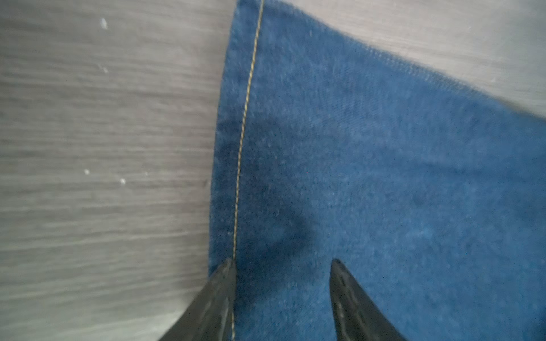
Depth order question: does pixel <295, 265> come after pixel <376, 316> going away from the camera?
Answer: Yes
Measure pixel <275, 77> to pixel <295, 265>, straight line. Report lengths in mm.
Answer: 96 mm
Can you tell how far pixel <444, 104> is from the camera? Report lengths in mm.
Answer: 132 mm
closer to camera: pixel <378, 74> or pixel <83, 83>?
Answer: Pixel <83, 83>
